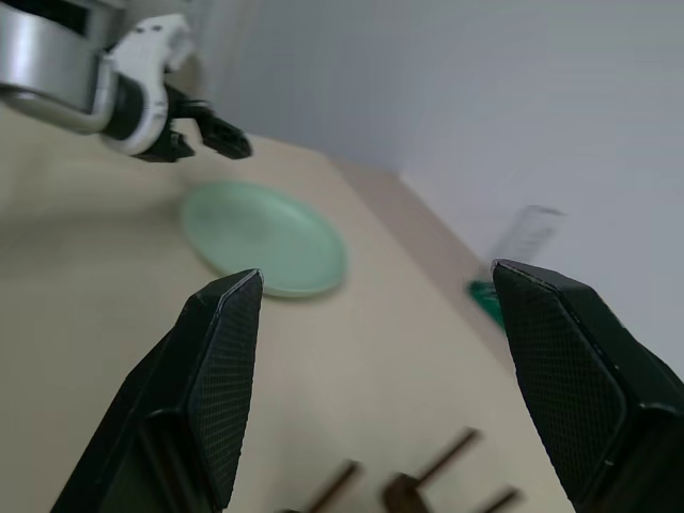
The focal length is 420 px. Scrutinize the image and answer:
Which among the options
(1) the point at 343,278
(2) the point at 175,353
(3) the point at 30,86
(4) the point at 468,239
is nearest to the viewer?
(2) the point at 175,353

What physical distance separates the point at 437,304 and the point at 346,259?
0.444ft

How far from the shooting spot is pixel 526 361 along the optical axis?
3.33 inches

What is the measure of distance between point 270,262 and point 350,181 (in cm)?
38.1

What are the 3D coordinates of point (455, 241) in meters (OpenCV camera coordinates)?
(0.220, -0.027, 0.778)

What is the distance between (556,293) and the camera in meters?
0.075

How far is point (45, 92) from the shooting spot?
25.2 cm

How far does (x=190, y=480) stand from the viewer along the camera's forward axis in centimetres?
6.3

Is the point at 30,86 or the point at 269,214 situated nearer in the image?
the point at 30,86

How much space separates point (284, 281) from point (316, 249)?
0.095 metres

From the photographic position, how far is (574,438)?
0.069 m

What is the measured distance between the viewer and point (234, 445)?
7.7 centimetres

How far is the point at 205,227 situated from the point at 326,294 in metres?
0.150

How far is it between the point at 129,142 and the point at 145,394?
0.314 meters

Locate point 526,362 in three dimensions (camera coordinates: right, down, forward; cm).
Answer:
(3.8, 2.2, 8.5)

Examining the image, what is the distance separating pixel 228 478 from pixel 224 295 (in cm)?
3.2

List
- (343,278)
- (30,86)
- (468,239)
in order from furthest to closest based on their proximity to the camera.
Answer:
(468,239), (343,278), (30,86)

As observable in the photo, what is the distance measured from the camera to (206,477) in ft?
0.212

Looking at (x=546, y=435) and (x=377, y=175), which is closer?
(x=546, y=435)

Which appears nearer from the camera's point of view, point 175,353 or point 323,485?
point 175,353

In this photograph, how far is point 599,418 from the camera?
2.48 inches

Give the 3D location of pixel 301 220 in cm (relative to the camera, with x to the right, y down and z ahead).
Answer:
(-4.5, -4.7, 56.6)

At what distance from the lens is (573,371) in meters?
0.068
